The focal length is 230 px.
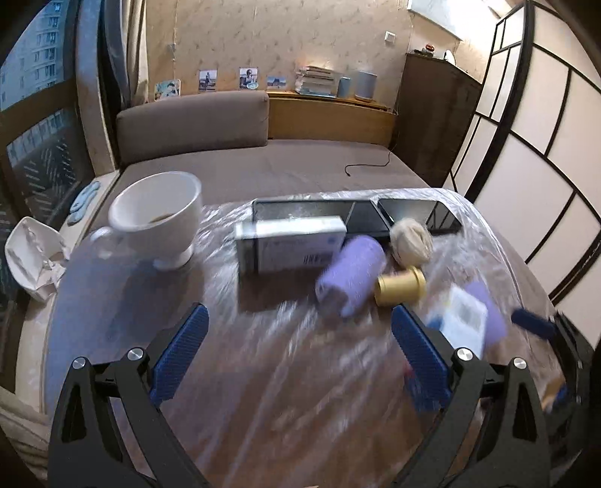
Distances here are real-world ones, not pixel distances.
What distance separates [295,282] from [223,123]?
49.12 inches

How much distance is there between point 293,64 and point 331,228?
160.4 cm

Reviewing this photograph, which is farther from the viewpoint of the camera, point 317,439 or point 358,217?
point 358,217

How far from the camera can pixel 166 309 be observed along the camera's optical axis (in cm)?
16.9

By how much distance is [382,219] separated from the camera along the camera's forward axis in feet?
0.86

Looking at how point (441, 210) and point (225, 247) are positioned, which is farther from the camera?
point (441, 210)

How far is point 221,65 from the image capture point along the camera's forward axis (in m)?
1.10

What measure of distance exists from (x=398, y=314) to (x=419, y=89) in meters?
1.91

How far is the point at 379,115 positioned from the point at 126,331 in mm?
1856

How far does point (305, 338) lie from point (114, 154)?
1.57 meters

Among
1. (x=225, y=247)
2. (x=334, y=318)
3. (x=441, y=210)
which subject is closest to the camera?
(x=334, y=318)

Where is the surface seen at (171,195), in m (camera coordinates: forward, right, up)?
(0.190, -0.119, 0.046)

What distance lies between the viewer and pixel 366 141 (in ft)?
5.27

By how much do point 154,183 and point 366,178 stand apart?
1157 millimetres

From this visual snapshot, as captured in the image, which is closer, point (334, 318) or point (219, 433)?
point (219, 433)

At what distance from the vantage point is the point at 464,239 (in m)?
0.28

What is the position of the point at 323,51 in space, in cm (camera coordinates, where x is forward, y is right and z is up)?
(118.9, 18.2, 136.2)

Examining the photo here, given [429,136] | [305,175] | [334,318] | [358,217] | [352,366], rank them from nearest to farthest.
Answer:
[352,366] < [334,318] < [358,217] < [305,175] < [429,136]

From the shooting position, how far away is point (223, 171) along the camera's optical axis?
1.05m

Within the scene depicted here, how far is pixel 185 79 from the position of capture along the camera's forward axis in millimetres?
1075

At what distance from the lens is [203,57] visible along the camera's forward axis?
101.8 centimetres

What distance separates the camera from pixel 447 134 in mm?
1337

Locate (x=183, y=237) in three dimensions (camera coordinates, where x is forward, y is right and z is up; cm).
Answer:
(16.9, -9.2, 0.6)
